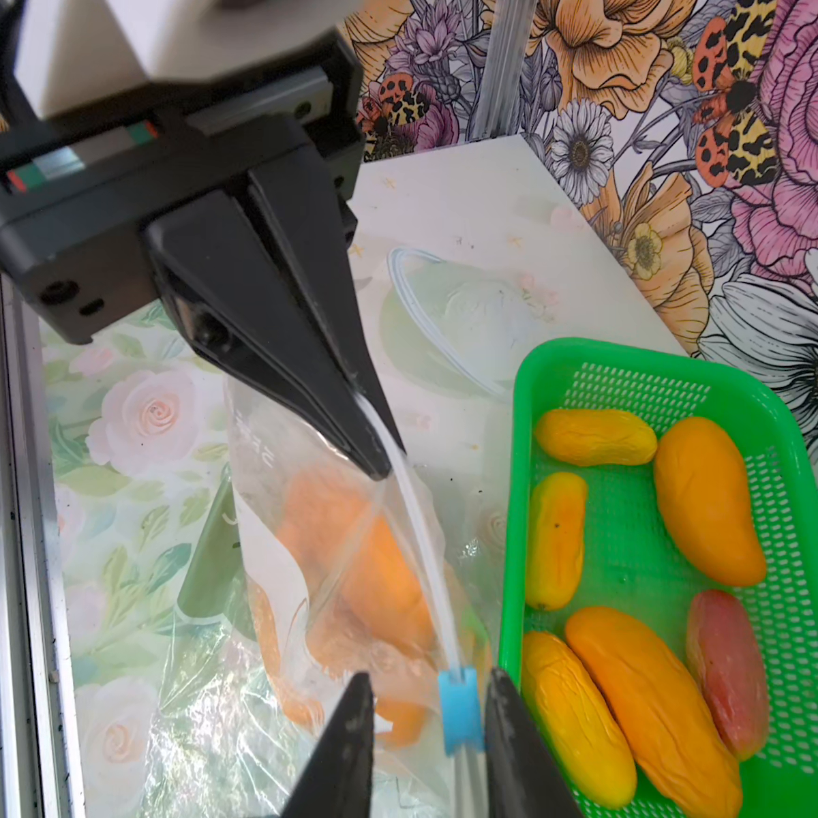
[INFO] the green basket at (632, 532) sideways correction (centimeters; count right as positive): +20
[INFO] the green basket forward distance from tips along the tool axis (centimeters): 31
[INFO] the blue slider distance to camera (centimeters): 9
